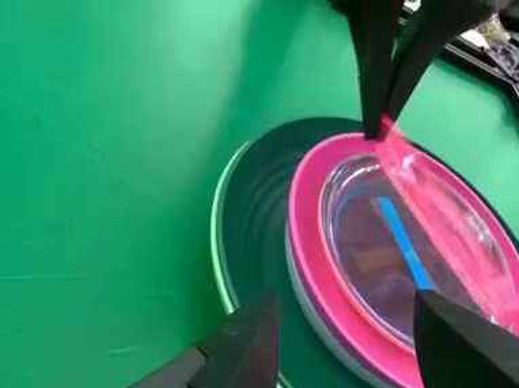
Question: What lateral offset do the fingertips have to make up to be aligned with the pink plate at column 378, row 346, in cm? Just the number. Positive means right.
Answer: 2.6

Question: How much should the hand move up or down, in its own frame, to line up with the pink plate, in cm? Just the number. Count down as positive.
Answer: 7.0

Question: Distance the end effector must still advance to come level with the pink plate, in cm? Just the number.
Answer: 9.5

